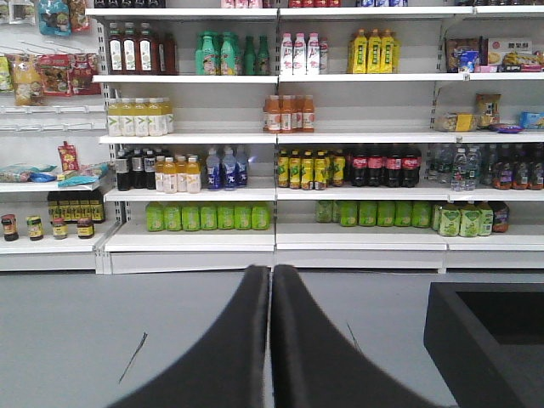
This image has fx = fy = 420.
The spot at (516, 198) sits 7.1 ft from the camera.
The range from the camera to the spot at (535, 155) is 7.4 ft.
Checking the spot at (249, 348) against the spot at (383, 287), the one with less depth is the spot at (249, 348).
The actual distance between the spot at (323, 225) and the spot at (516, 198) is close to 3.3 ft.
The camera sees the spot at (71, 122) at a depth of 7.9 ft.
